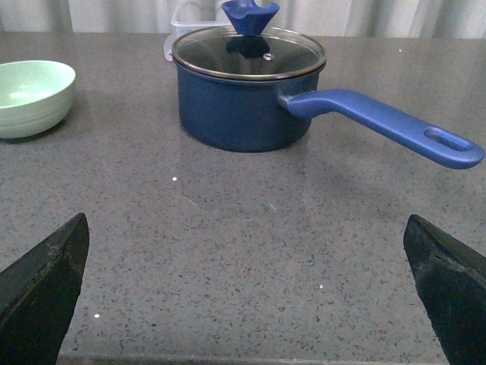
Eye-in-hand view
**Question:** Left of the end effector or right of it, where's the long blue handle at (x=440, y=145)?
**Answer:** Right

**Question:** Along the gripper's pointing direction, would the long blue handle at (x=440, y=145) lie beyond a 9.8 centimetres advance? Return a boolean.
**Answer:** True

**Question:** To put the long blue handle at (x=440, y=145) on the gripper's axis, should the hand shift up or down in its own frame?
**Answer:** Down

